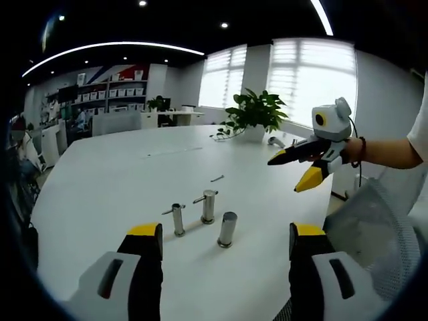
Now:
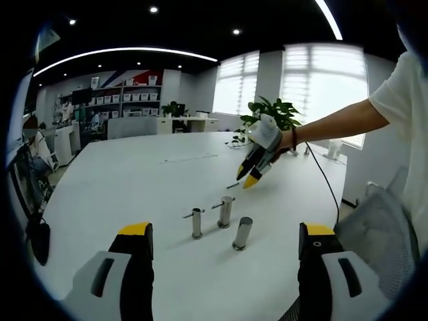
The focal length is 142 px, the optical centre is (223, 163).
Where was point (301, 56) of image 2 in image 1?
[290, 50]
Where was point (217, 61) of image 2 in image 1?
[204, 54]
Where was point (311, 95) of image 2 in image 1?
[298, 88]
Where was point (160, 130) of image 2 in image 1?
[145, 125]
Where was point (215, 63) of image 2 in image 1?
[201, 56]
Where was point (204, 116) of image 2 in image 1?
[190, 109]
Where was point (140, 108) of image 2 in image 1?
[125, 103]
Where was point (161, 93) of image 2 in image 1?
[147, 88]
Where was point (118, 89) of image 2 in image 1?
[104, 85]
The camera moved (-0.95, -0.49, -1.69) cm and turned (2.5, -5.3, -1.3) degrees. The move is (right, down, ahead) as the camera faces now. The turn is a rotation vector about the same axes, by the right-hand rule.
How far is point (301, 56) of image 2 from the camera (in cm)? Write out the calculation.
Same point in image 1: (290, 50)
Lens distortion: too large to triangulate
Depth by eye: about 183.7 cm
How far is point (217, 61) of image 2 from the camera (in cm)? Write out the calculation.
Same point in image 1: (204, 54)
Lens distortion: too large to triangulate
Depth by eye: about 363.6 cm
